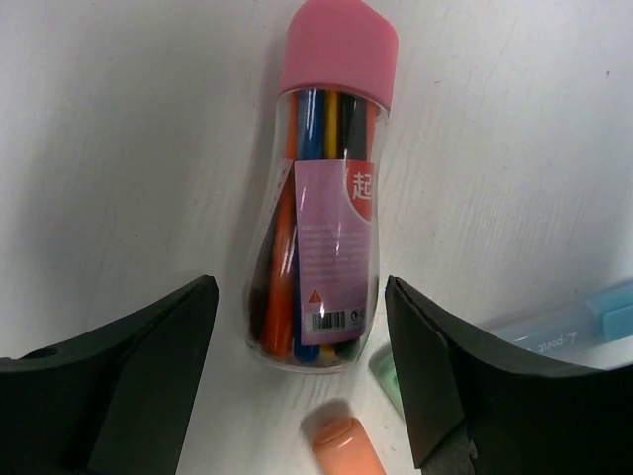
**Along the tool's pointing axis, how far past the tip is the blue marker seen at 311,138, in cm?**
2.6 cm

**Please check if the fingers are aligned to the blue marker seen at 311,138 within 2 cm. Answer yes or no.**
No

